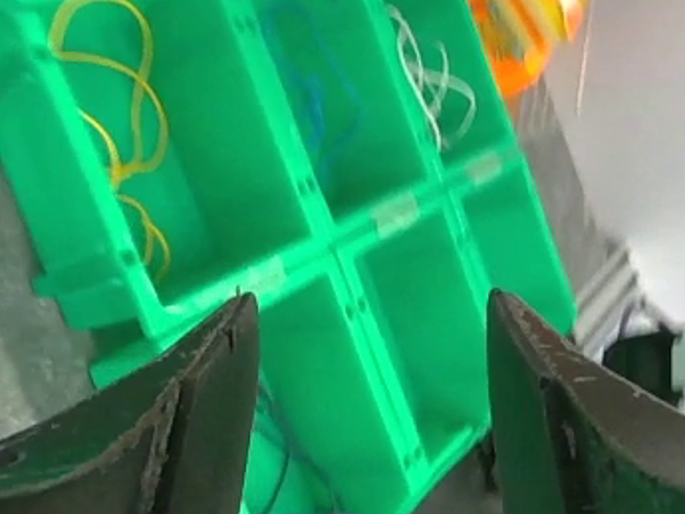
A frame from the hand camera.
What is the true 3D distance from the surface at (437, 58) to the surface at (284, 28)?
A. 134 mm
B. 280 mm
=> A
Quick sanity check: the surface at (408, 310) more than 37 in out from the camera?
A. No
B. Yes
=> A
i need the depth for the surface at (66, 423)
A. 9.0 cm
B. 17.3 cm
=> A
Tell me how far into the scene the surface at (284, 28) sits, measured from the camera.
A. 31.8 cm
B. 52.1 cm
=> B
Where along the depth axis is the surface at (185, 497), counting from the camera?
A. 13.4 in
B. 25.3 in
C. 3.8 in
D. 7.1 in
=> C
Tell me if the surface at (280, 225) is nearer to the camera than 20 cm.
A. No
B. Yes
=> A
